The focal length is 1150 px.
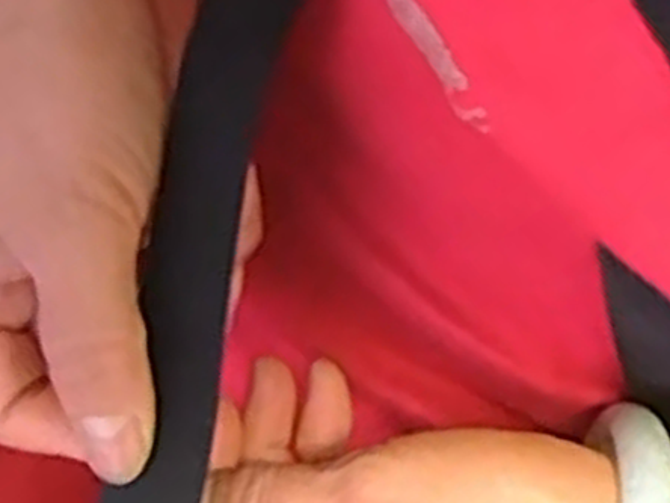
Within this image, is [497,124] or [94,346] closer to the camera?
[497,124]

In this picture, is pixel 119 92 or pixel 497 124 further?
pixel 119 92

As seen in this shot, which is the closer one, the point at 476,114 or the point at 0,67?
the point at 476,114

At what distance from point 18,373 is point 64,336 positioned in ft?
0.098

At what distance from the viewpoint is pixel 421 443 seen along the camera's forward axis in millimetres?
258

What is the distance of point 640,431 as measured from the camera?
0.854 feet

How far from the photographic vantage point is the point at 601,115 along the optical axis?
206 mm

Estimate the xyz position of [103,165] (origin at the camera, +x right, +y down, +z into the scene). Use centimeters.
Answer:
(-4.9, -1.8, 24.4)

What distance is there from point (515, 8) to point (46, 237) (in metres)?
0.108

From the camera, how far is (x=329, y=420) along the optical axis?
1.018 ft

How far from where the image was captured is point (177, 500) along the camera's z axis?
0.261 metres

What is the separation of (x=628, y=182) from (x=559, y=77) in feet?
0.074

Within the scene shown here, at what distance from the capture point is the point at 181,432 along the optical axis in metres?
0.260

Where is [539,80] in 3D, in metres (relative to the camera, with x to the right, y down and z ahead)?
(0.036, -0.030, 0.207)

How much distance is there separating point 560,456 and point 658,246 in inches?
2.51

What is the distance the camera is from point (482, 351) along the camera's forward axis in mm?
300

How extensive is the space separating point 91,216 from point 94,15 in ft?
0.140

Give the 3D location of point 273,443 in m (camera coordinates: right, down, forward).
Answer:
(-0.016, 0.052, 0.308)

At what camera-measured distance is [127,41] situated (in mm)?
246

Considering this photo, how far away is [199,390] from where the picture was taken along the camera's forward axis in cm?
25.9

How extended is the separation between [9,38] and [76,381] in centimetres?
7.5
